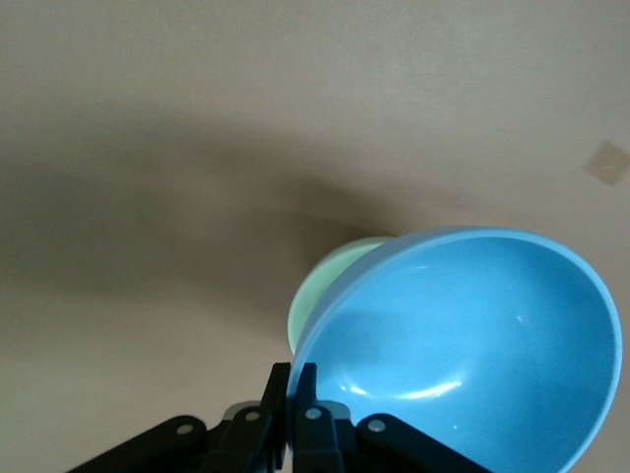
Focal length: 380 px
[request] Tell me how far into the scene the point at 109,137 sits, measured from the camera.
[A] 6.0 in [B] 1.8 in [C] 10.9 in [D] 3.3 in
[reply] [C]
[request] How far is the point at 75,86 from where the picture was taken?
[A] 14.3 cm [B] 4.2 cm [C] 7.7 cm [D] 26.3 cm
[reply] [D]
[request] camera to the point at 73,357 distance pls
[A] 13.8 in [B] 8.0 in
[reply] [A]
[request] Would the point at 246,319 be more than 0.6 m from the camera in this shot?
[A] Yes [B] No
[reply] [B]
